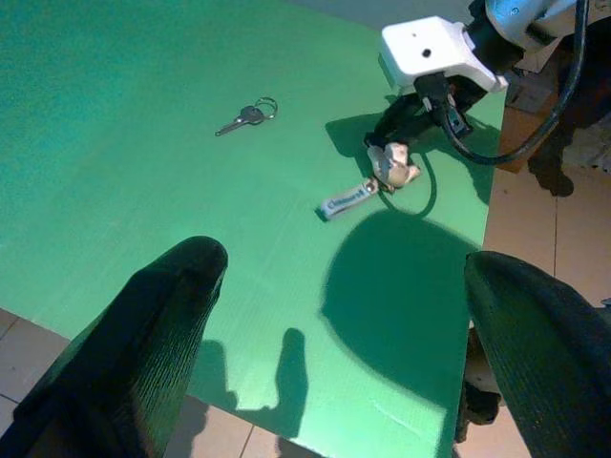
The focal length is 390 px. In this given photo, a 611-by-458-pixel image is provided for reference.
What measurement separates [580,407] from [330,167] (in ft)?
0.967

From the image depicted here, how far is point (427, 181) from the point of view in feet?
1.168

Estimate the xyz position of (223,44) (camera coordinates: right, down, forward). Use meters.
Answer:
(-0.093, -0.205, 0.426)

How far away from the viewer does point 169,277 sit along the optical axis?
0.244 feet

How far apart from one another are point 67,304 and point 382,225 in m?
0.235

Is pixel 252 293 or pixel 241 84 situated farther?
pixel 241 84

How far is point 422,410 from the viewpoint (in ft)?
0.820

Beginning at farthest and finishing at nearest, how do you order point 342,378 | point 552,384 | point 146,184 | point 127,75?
point 127,75, point 146,184, point 342,378, point 552,384

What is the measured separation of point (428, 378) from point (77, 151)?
32.6 cm

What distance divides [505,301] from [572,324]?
0.017 m

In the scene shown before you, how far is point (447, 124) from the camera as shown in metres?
0.253

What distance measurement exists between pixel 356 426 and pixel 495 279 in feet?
0.611

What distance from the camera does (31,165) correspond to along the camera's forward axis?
1.022 feet

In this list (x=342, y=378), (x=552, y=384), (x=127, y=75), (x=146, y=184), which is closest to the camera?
(x=552, y=384)

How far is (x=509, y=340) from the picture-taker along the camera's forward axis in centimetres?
8.2

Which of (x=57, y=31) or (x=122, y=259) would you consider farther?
(x=57, y=31)

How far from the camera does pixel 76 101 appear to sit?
35.7 cm

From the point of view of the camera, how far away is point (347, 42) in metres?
0.447

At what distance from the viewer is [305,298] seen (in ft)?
0.907

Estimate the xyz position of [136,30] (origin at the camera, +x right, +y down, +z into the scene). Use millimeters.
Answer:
(-191, -221, 426)

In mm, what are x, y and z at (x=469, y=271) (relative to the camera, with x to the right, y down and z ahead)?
(40, 10, 98)

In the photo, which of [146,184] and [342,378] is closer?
[342,378]

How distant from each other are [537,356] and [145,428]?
0.071 metres
